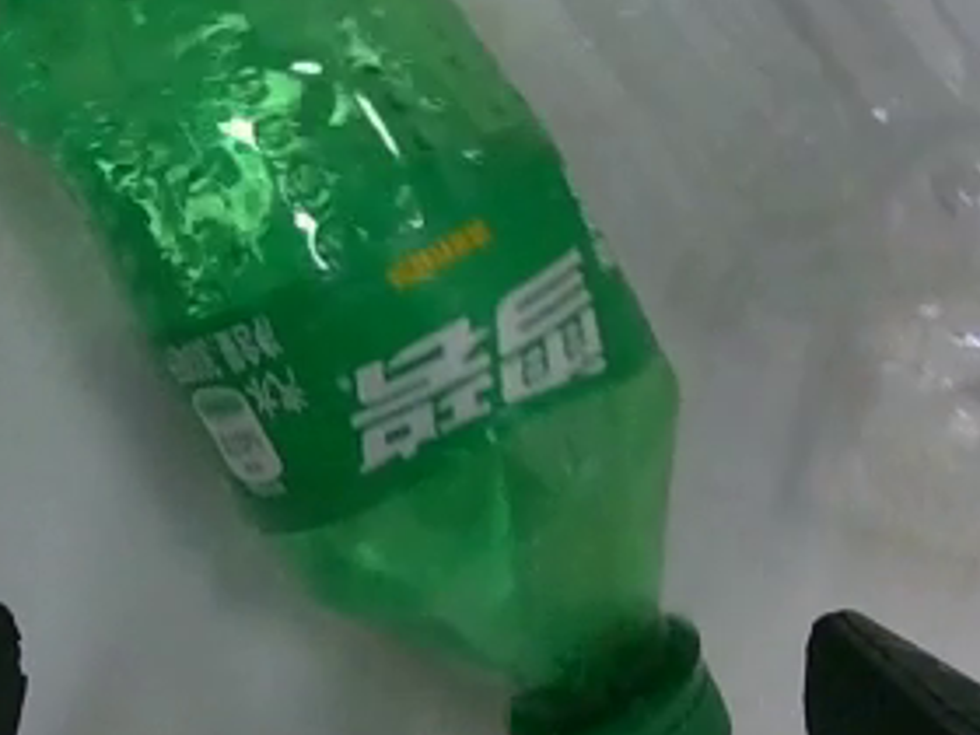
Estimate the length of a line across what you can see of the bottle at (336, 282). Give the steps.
True size ≈ 5.5 cm
Opposite edges: (180, 384), (550, 143)
Size in the image = √((550 - 180)² + (384 - 143)²) = 442 px
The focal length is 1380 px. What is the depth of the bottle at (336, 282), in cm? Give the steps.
Distance = focal length × true size / size in the image = 1380 × 5.5 / 442 = 17.2 cm
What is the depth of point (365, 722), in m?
0.224
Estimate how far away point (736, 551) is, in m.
0.243
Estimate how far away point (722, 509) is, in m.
0.242
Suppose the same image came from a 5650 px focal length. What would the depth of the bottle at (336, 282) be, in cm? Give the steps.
Distance = focal length × true size / size in the image = 5650 × 5.5 / 442 = 70.3 cm
